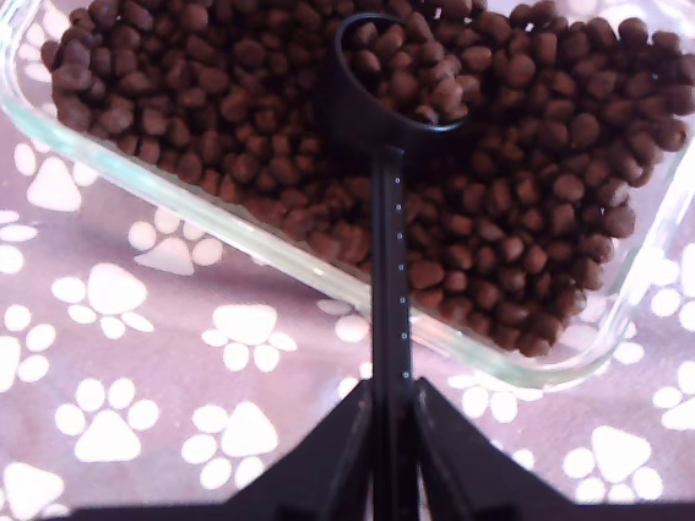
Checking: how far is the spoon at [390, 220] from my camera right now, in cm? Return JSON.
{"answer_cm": 14.3}

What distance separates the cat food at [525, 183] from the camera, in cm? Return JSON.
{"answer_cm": 16.1}

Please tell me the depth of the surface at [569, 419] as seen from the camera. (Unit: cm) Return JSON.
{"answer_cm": 19.8}

